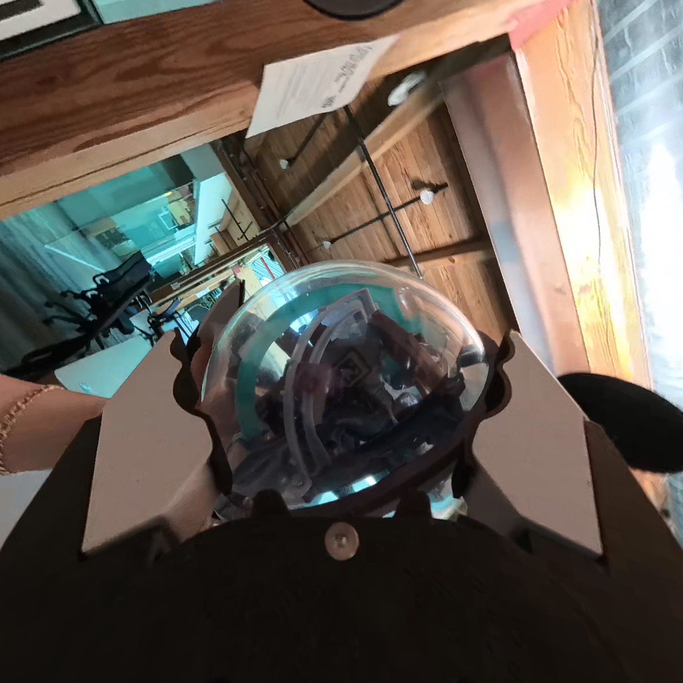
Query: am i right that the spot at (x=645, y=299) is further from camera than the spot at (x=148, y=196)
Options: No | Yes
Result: No
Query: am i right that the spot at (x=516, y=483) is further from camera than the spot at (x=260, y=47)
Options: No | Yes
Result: No
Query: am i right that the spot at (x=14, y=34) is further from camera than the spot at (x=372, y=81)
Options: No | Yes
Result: No
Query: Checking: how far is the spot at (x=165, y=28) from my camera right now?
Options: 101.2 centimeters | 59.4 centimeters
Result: 59.4 centimeters
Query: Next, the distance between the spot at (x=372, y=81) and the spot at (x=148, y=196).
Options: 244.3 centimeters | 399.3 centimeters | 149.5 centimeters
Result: 399.3 centimeters
